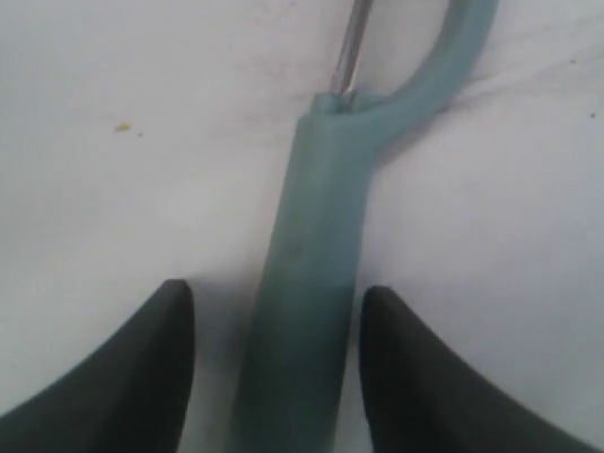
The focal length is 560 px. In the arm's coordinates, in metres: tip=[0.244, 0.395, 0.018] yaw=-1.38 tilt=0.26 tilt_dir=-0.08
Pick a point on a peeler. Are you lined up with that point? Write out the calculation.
Peeler: at (316, 218)
Where the gripper would land: (285, 340)
Error right in the picture ≈ 0.006 m
Error up in the picture ≈ 0.026 m
Picture right, in the arm's axes = (cos(yaw), sin(yaw)) = (cos(-1.38), sin(-1.38)) = (0.190, -0.982)
Picture up, in the arm's axes = (-sin(yaw), cos(yaw)) = (0.982, 0.190)
Move = error right · picture right + error up · picture up = 0.006 · (0.190, -0.982) + 0.026 · (0.982, 0.190) = (0.027, -0.001) m
Target = tip + move = (0.244, 0.395) + (0.027, -0.001) = (0.271, 0.394) m
Length of the move = √(0.027² + (-0.001)²) = 0.027 m
Lined up (within 0.02 m)? 0.027 ≥ 0.02, so no
